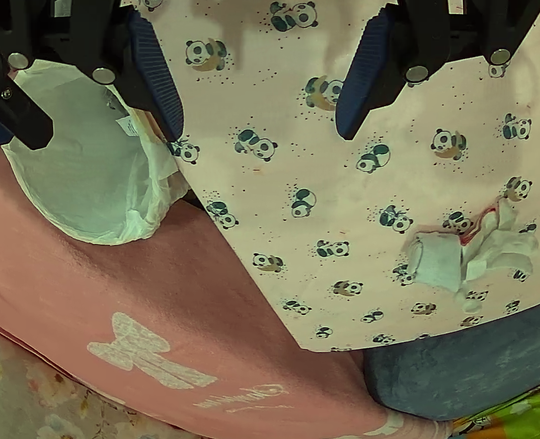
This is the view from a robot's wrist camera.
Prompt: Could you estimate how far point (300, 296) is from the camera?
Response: 37.4 cm.

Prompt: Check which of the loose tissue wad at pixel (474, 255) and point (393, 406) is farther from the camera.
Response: Point (393, 406).

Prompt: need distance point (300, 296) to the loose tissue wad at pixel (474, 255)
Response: 21.0 cm.

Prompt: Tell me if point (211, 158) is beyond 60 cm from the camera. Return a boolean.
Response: False

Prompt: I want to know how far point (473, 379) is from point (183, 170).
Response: 70.7 cm.

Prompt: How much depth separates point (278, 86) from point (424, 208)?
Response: 4.5 cm.

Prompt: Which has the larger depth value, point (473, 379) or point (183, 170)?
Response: Point (473, 379).

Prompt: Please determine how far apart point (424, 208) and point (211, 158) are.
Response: 20.5 cm.

